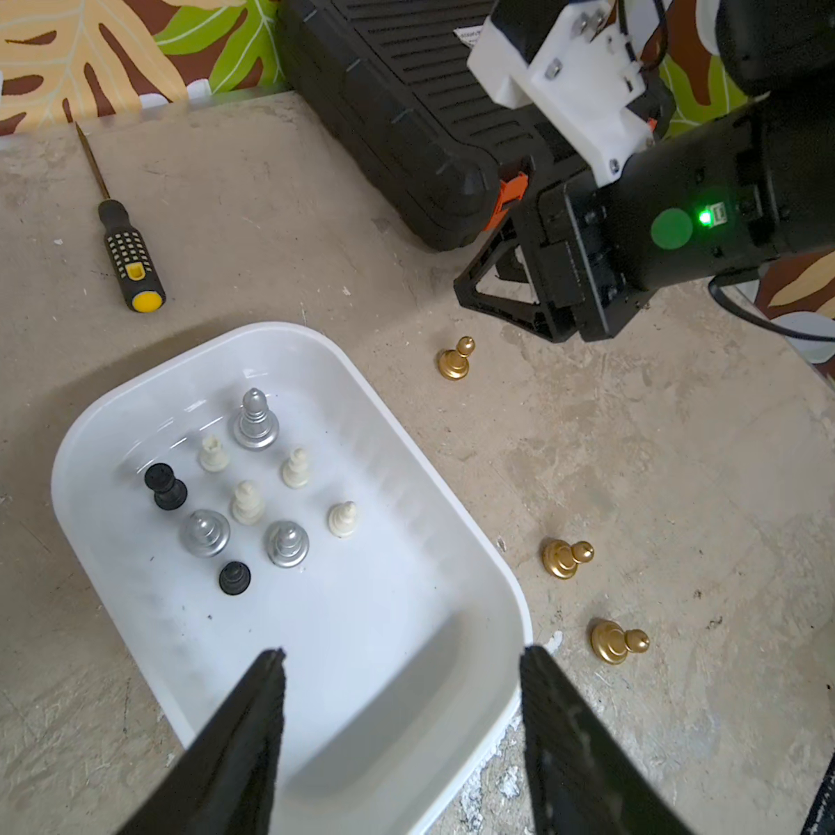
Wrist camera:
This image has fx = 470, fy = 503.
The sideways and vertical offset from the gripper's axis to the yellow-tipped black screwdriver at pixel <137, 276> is 18.2 cm to the left and 2.1 cm up.
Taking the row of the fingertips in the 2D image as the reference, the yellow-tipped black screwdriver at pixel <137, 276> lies above it.
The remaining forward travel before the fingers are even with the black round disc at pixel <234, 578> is 13.6 cm.
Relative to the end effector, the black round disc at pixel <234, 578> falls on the left.
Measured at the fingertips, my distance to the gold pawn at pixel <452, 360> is 29.3 cm.
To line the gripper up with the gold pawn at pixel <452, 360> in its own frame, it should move 3.6 cm to the right and 4.7 cm down.
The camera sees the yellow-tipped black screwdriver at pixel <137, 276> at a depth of 31.6 cm.
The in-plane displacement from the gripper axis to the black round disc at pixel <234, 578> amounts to 9.9 cm to the left and 11.3 cm down.
